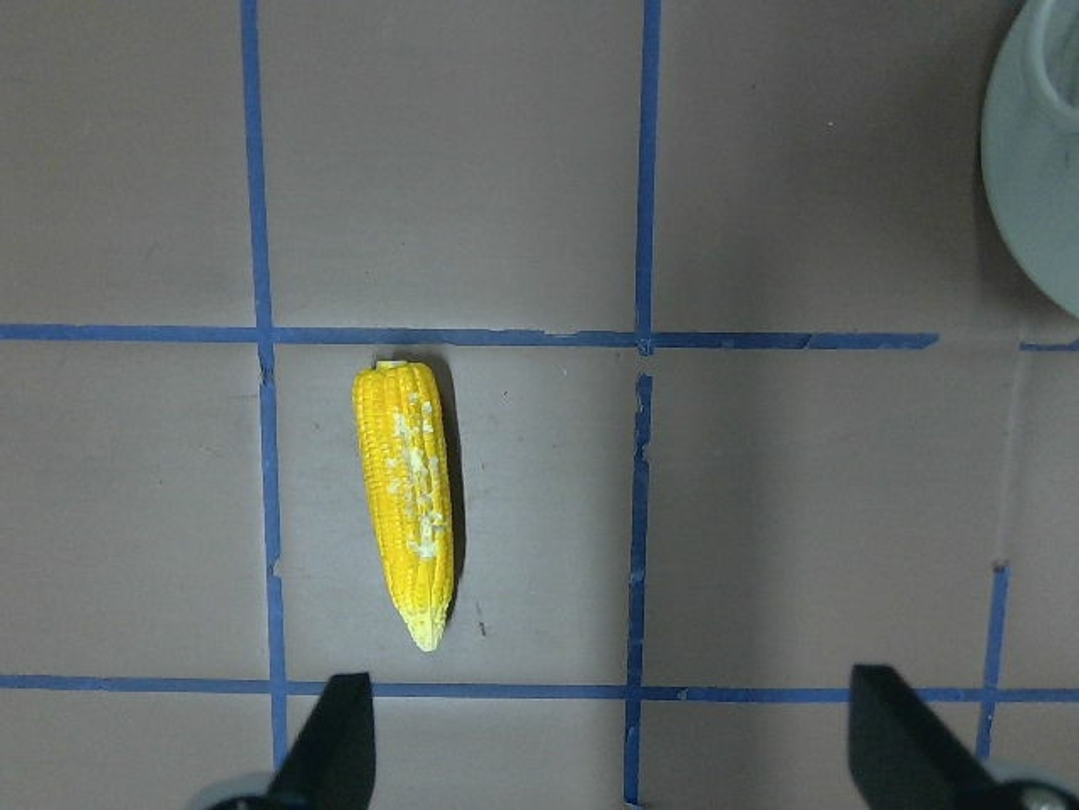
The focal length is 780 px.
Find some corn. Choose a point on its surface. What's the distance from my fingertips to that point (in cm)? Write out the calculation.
Where the fingertips would meet: at (604, 688), depth ≈ 16.0 cm
Corn: at (395, 395), depth ≈ 46.6 cm
Forward = object depth - fingertip depth = 46.6 - 16.0 = 30.6 cm
Right of the fingertips ≈ -10.2 cm
Down from the fingertips ≈ -6.3 cm
Total distance = √(forward² + right² + down²) = √(30.6² + (-10.2)² + (-6.3)²) = 32.9 cm
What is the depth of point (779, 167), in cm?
47.3
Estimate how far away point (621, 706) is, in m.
0.53
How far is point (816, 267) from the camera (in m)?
0.48
